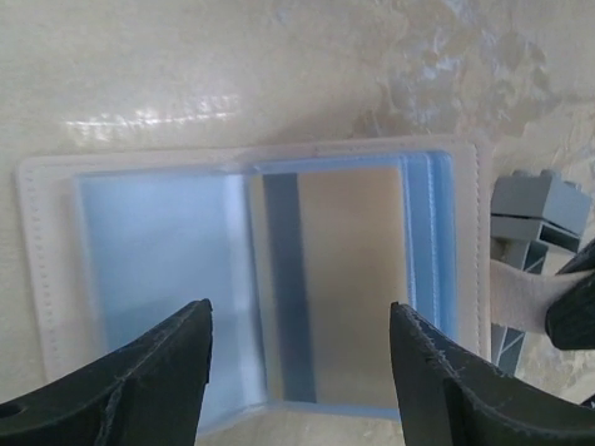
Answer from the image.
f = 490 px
- larger camera distance the table at (293, 28) or the point at (546, 53): the point at (546, 53)
- farther of the point at (373, 72) and the point at (289, 247): the point at (373, 72)
- camera-to-point at (107, 181) distance: 16.2 cm
- the tan card at (350, 278) observed depth: 16.6 cm
- the point at (112, 85) range from camera: 16.1 cm
- measured distance the table at (293, 28) to the tan card at (350, 278): 9.6 cm
- estimated depth of the point at (23, 363): 15.6 cm
- line length the point at (107, 181) to the point at (373, 72): 11.3 cm
